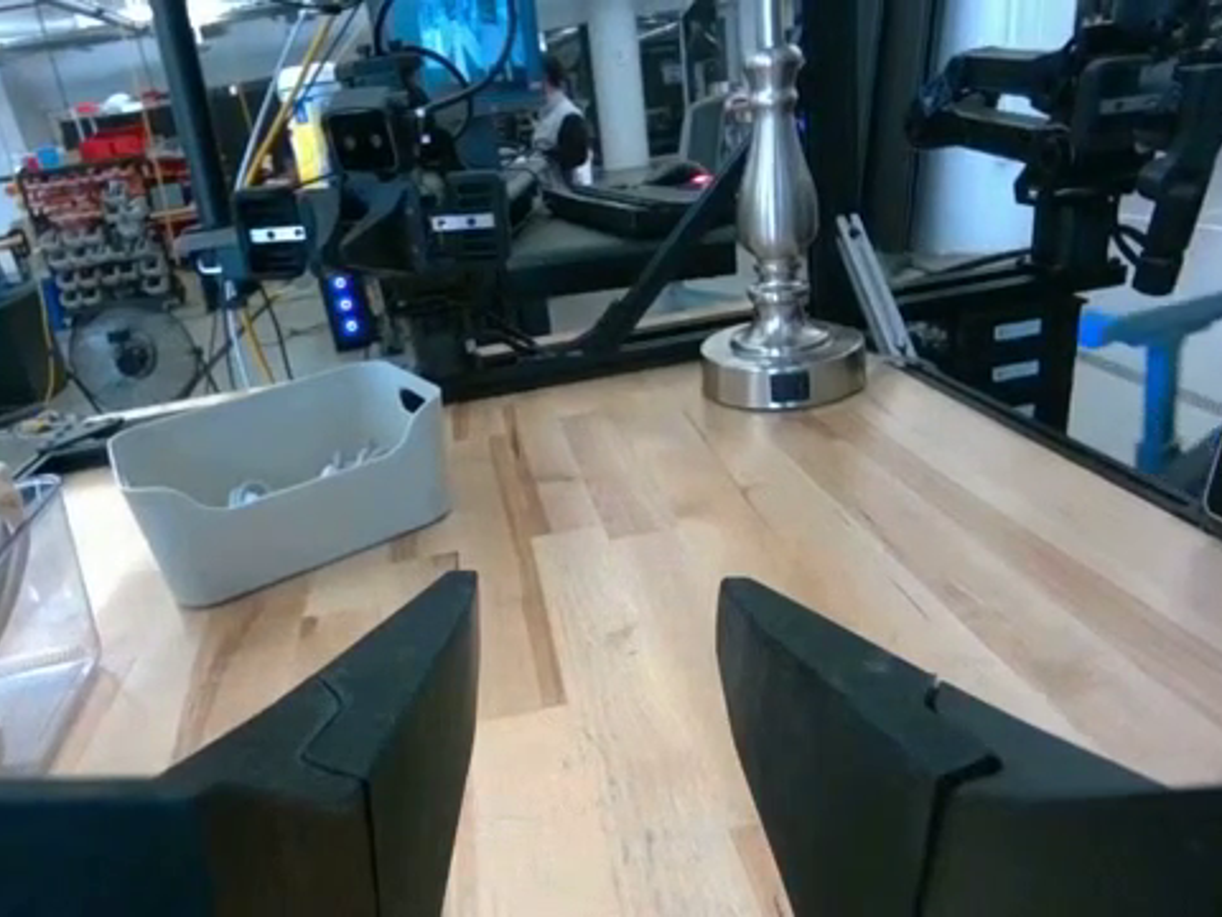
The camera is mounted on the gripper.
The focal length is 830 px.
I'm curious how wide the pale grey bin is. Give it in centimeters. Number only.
14.6
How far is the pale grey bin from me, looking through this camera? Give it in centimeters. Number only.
47.1
